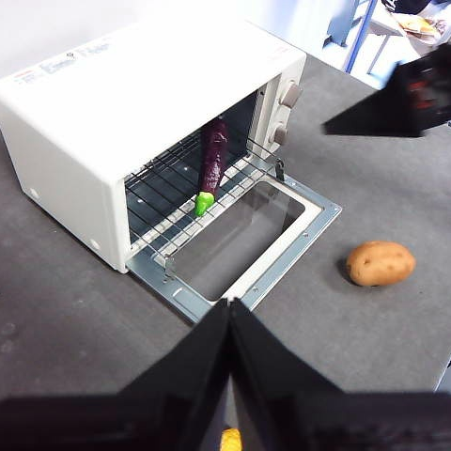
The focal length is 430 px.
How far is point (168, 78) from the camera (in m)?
0.52
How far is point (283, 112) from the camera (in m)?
0.65
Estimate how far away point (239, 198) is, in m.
0.67
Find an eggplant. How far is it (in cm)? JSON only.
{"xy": [214, 132], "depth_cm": 58.6}
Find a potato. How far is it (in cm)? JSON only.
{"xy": [377, 262], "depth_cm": 58.3}
